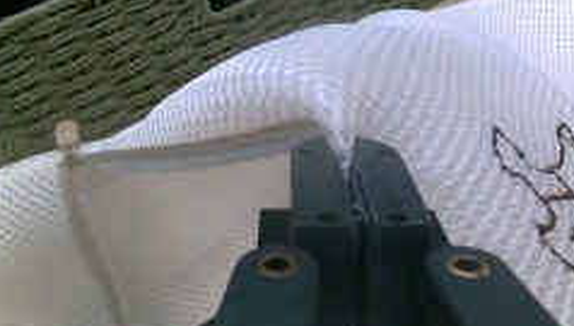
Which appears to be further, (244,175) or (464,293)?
(244,175)

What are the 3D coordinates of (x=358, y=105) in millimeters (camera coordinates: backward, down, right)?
(-162, -18, 22)

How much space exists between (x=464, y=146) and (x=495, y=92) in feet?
0.108

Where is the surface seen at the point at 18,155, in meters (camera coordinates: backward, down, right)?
(-0.300, -0.004, -0.153)

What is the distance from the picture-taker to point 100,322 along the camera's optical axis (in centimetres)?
15.6

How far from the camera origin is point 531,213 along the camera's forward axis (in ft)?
0.554

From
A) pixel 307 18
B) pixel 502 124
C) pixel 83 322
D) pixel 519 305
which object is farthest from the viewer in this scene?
pixel 307 18

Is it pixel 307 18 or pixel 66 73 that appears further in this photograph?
pixel 307 18

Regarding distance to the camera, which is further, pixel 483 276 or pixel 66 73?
pixel 66 73

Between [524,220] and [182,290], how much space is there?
11.0cm

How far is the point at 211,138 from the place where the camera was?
156 mm

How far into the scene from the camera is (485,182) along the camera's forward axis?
168 millimetres

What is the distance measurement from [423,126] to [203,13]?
0.191m

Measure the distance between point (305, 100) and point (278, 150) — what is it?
0.018 m

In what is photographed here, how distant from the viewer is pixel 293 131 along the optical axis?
0.147 metres

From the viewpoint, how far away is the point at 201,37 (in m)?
0.322

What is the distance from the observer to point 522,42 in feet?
0.819

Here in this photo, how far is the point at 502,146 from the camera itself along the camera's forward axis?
0.179 m

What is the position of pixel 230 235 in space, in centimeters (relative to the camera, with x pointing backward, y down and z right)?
(-16.0, 2.2, -1.7)

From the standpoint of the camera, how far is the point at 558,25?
25.2 cm

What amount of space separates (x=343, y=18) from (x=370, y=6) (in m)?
0.025

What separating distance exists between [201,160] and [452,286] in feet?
0.337

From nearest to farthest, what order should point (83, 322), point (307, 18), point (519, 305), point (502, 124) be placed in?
point (519, 305), point (83, 322), point (502, 124), point (307, 18)
